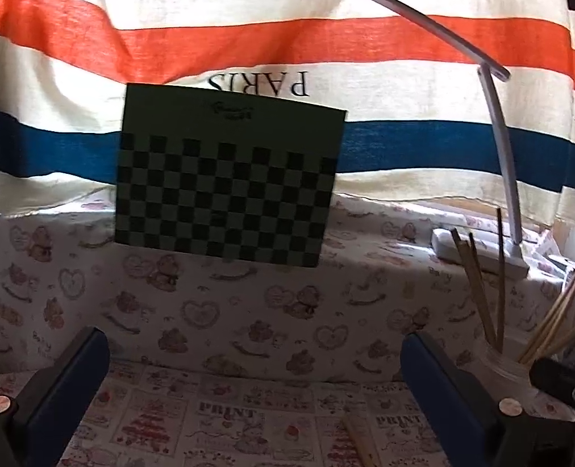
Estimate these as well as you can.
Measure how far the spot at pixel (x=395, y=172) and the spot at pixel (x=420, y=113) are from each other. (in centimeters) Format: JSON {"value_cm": 8.3}
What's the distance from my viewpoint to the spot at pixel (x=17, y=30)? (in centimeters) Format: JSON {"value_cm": 20.9}
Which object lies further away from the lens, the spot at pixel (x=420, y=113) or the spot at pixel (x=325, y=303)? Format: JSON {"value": "spot at pixel (x=420, y=113)"}
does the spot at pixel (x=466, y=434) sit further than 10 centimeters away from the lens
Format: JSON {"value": false}
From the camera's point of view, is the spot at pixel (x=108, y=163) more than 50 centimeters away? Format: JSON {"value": false}
